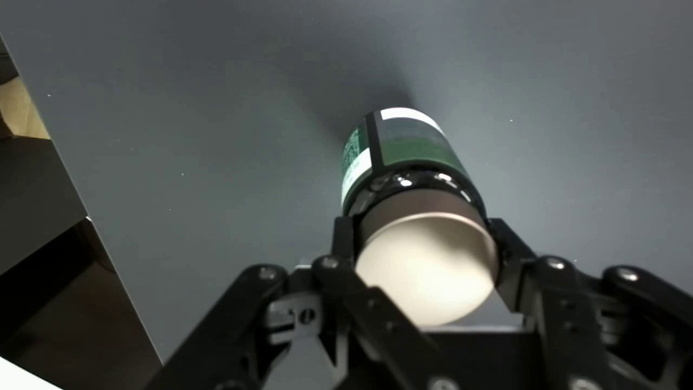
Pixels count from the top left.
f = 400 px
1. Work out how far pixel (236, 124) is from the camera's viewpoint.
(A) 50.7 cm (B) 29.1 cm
B
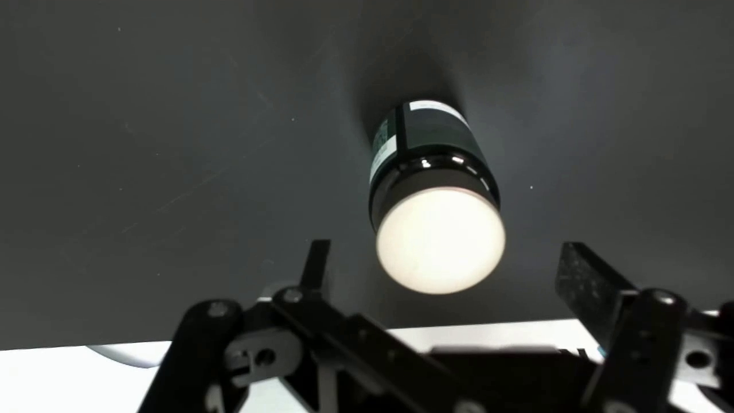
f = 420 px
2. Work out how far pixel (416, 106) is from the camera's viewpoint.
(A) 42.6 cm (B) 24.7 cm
B
